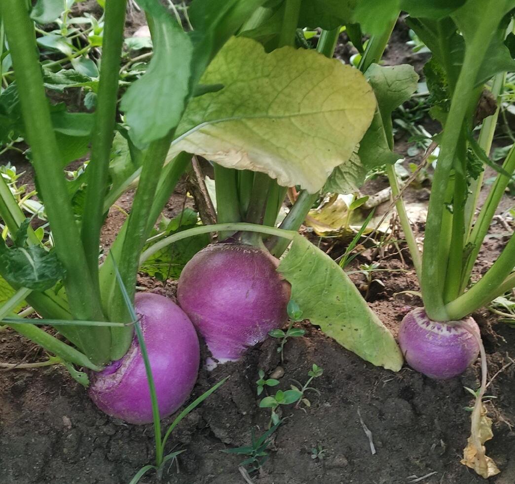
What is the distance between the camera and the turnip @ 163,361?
Approximately 57cm.
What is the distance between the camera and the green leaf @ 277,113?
Approximately 56cm.
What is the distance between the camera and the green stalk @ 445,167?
Approximately 54cm.
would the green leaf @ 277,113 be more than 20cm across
Nope
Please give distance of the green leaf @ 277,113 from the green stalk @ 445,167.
That's roughly 12cm.
